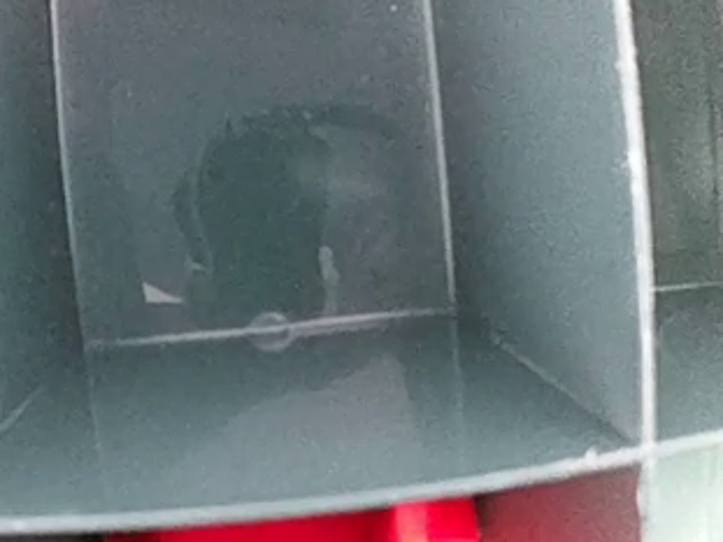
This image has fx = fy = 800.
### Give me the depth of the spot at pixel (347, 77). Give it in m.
0.112

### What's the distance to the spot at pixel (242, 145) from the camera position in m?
0.111

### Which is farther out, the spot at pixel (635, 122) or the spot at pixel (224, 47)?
spot at pixel (224, 47)

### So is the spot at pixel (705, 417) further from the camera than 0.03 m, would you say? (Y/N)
Y

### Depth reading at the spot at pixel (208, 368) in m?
0.094

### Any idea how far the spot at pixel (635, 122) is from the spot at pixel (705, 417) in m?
0.025

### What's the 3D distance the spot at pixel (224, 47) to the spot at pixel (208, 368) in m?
0.046

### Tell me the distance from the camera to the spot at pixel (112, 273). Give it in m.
0.111

